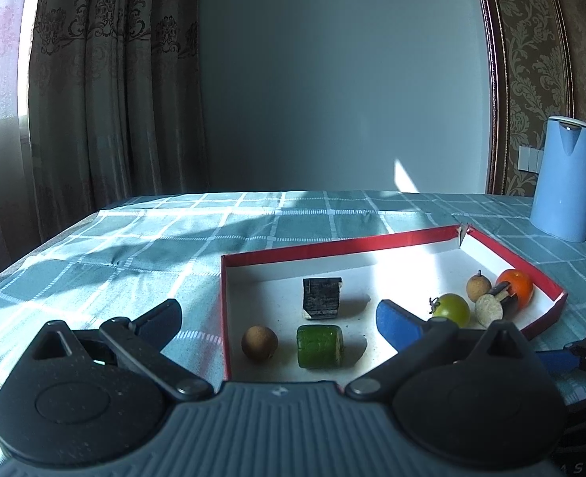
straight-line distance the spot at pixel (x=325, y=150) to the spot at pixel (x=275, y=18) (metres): 0.636
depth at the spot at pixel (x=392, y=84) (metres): 0.987
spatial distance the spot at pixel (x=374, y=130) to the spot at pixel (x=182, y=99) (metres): 0.838
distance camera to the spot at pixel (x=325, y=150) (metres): 1.171
